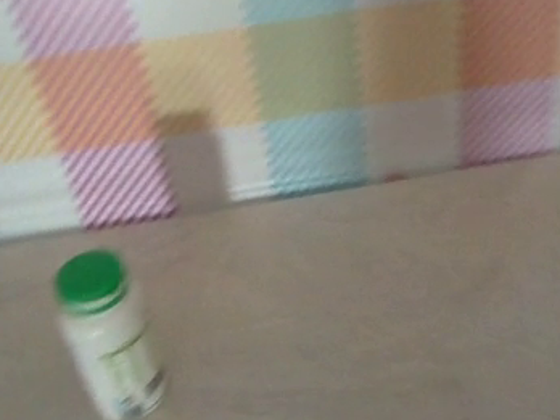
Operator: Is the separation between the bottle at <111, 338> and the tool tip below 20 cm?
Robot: Nope.
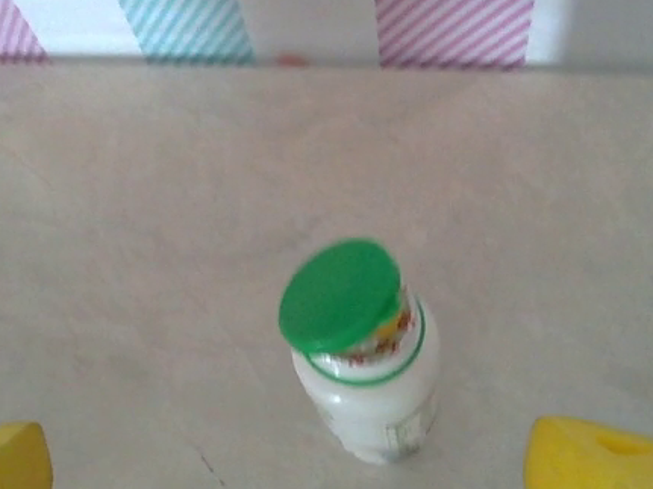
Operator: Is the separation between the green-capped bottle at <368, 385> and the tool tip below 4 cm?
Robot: Nope.
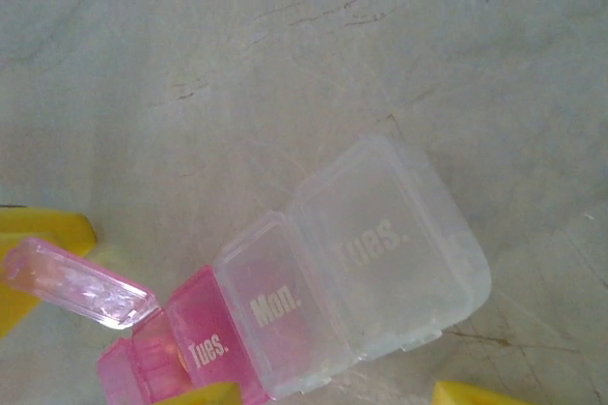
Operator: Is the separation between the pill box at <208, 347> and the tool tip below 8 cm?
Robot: Yep.
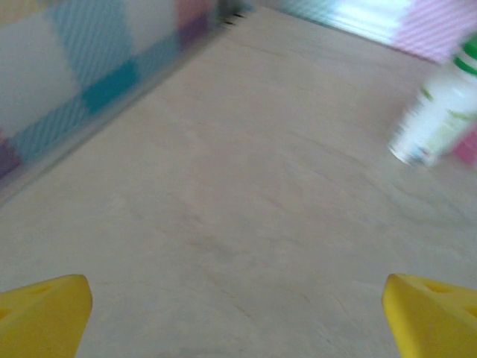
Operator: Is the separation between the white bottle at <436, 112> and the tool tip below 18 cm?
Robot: Nope.
